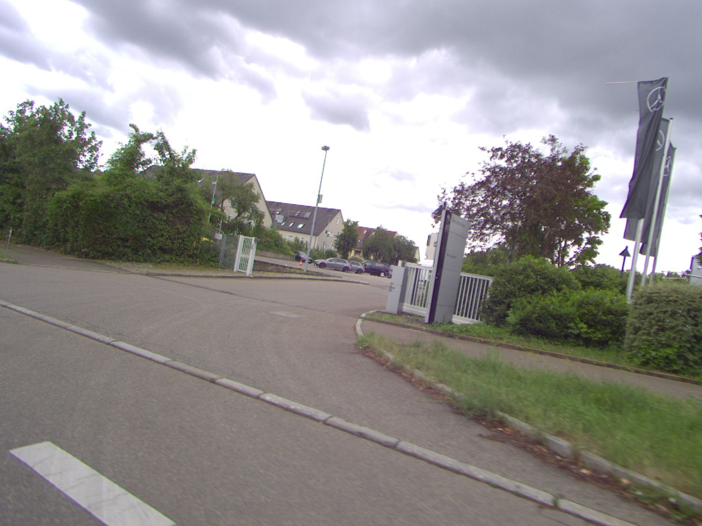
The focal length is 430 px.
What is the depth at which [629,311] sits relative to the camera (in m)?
10.0

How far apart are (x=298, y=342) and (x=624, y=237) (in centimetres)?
1306

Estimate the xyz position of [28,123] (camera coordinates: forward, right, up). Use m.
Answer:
(22.40, -15.78, 6.56)

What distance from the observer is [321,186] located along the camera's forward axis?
89.9 feet

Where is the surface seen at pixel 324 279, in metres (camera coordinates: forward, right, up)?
(25.85, -1.57, -0.98)

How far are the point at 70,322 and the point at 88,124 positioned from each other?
1917cm

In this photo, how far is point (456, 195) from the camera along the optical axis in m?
14.4

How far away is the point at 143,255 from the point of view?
868 inches

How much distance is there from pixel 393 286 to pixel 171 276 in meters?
10.5

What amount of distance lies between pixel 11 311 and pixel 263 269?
56.2 ft

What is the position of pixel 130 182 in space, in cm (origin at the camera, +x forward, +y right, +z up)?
(2118, -1033, 365)

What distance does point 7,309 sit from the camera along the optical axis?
26.9 ft

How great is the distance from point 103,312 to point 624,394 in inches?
361

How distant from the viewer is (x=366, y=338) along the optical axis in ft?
26.9

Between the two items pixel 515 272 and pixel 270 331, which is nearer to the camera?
pixel 270 331

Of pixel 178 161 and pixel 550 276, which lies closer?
pixel 550 276

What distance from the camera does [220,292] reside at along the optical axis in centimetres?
1579

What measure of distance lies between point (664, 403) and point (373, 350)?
4.29 metres

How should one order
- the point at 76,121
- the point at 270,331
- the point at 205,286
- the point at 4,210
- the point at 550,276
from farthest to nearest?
the point at 4,210 > the point at 76,121 > the point at 205,286 > the point at 550,276 > the point at 270,331

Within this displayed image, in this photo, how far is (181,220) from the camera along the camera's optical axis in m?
23.2

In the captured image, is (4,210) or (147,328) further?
(4,210)

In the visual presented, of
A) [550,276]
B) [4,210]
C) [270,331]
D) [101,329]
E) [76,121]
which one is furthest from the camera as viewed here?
[4,210]

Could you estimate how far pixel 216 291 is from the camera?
16190 millimetres
